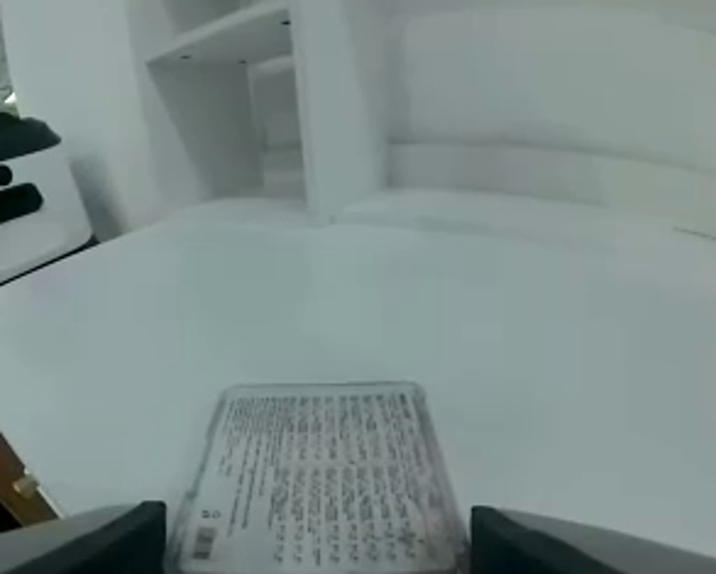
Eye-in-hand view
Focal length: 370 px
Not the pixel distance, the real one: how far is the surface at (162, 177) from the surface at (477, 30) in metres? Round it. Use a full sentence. The distance from the surface at (162, 177) to the surface at (477, 30) is 0.53 meters.
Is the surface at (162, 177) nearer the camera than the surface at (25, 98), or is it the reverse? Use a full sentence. Weighing the surface at (162, 177) against the surface at (25, 98) for camera distance, the nearer is the surface at (162, 177).
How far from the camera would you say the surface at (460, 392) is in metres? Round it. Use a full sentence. From the lens, the surface at (460, 392) is about 0.16 meters away.
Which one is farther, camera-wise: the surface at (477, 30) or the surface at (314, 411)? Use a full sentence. When the surface at (477, 30) and the surface at (314, 411) are compared by camera distance, the farther is the surface at (477, 30).
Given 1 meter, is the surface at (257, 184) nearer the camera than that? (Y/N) Y.
